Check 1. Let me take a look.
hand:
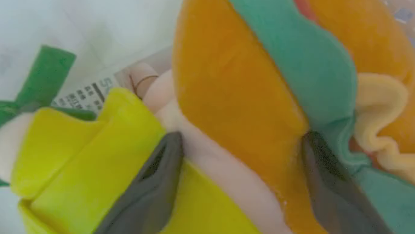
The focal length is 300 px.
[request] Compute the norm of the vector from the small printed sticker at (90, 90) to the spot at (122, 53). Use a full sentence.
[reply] Measured point to point, the small printed sticker at (90, 90) and the spot at (122, 53) are 2.3 centimeters apart.
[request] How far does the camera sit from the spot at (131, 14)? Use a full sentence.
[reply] The spot at (131, 14) lies at roughly 13.5 centimeters from the camera.
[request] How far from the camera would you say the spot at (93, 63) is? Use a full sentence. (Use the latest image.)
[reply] The estimated depth of the spot at (93, 63) from the camera is 14.2 centimeters.
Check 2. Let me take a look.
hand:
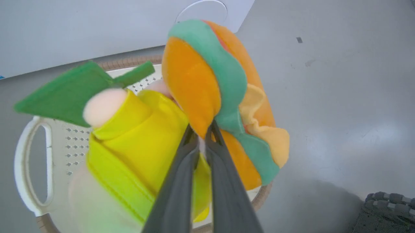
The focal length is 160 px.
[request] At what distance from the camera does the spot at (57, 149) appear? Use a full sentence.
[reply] Relative to the camera, the spot at (57, 149) sits at a depth of 20.4 centimeters.
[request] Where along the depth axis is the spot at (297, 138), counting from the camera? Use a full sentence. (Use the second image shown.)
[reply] The camera sees the spot at (297, 138) at a depth of 40.1 centimeters.
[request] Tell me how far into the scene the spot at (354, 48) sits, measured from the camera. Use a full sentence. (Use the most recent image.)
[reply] The spot at (354, 48) is at a depth of 50.0 centimeters.
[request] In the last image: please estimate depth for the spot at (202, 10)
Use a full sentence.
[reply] Relative to the camera, the spot at (202, 10) sits at a depth of 29.3 centimeters.
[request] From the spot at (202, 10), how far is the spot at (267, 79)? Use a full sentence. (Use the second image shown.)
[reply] Between the spot at (202, 10) and the spot at (267, 79), the distance is 24.3 centimeters.
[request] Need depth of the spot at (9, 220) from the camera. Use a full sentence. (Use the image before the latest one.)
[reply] The spot at (9, 220) sits 17.1 centimeters from the camera.
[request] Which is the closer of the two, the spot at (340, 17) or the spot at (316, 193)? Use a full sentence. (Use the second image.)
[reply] Between the spot at (340, 17) and the spot at (316, 193), the one more in the foreground is the spot at (316, 193).
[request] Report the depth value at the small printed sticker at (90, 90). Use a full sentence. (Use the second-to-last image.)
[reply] From where the picture was taken, the small printed sticker at (90, 90) is about 14.5 centimeters away.
